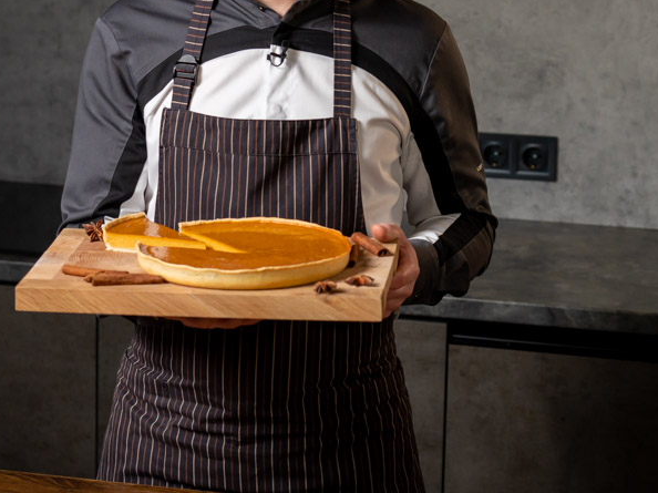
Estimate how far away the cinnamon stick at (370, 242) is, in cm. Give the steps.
Opposite edges: (351, 234), (391, 254)
Actual span ≈ 5.2 cm
Apparent span = sqrt((391 - 351)^2 + (254 - 234)^2) = 45 px
Focal length ≈ 1390 px
Depth = focal length * actual span / apparent span = 1390 * 5.2 / 45 = 160.6 cm
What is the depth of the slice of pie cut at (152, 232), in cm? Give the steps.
Opposite edges: (106, 246), (201, 242)
Actual span ≈ 11.2 cm
Apparent span = sqrt((201 - 106)^2 + (246 - 242)^2) = 95 px
Depth = focal length * actual span / apparent span = 1390 * 11.2 / 95 = 163.9 cm
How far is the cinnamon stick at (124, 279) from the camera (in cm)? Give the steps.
Opposite edges: (85, 278), (163, 278)
Actual span ≈ 8.5 cm
Apparent span = 163 - 85 = 78 px
Depth = focal length * actual span / apparent span = 1390 * 8.5 / 78 = 151.5 cm
